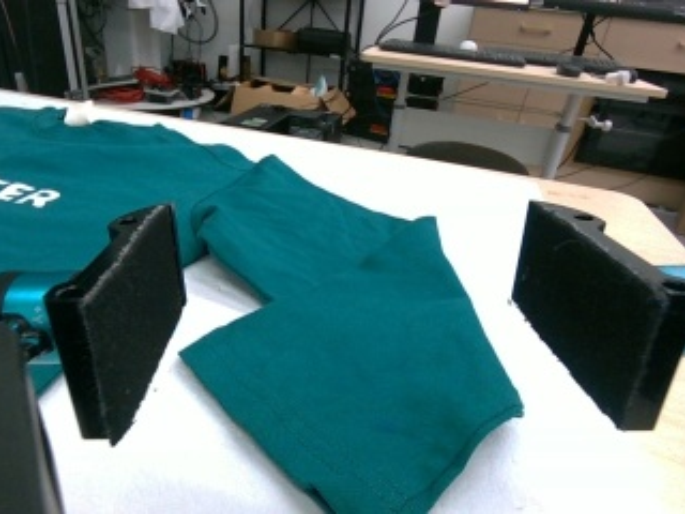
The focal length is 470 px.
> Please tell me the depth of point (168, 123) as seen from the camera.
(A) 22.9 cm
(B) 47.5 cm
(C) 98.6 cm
B
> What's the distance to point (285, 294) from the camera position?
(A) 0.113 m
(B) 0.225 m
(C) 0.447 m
B
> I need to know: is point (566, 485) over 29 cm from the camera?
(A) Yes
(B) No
B
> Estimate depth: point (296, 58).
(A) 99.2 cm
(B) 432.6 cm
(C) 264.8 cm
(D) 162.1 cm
C
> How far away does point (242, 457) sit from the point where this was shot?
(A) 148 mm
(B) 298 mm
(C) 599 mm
A
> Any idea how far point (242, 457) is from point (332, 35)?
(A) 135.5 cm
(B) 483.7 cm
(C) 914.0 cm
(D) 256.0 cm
D
